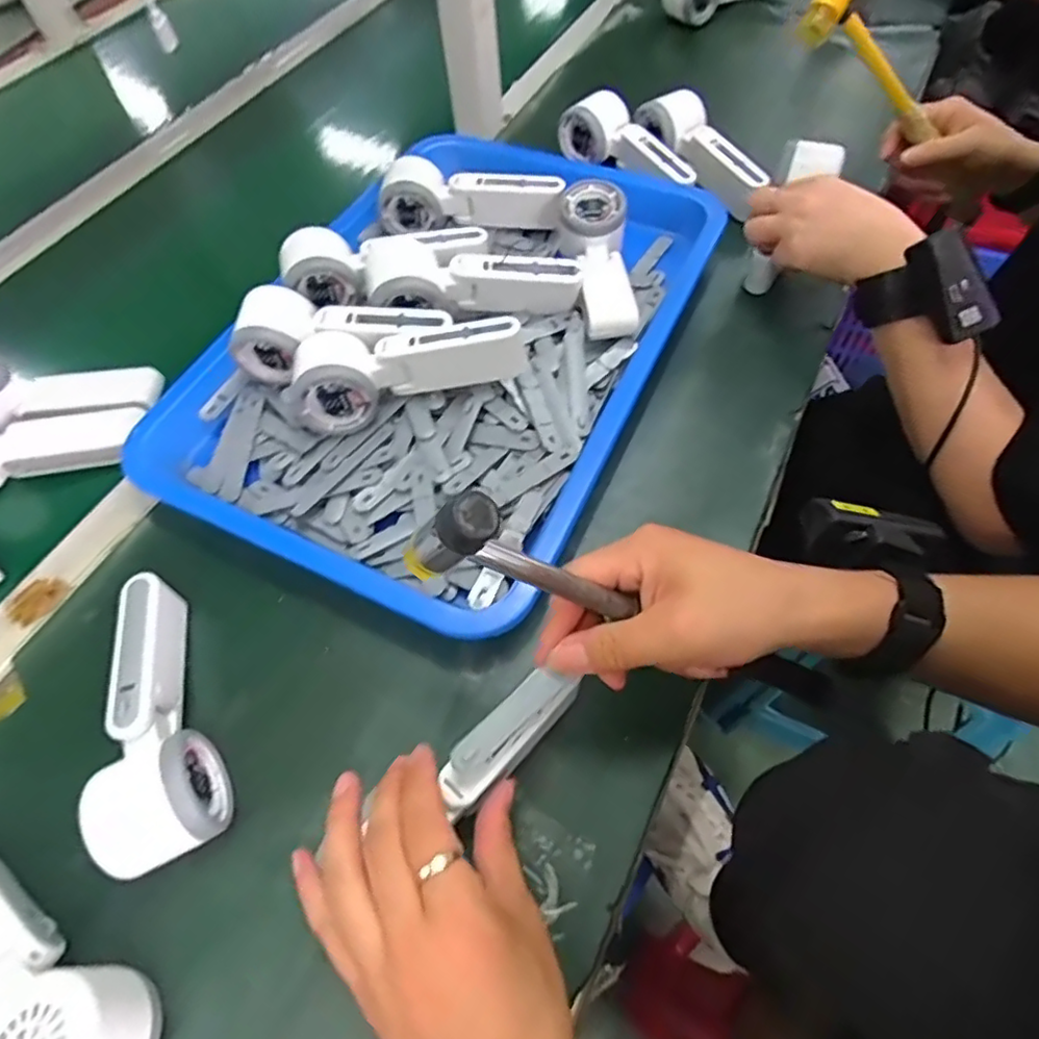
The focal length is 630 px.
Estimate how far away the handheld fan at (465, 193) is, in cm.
56.6
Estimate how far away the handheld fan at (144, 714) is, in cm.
35.9
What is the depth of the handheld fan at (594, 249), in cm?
52.2
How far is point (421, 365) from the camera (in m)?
0.42
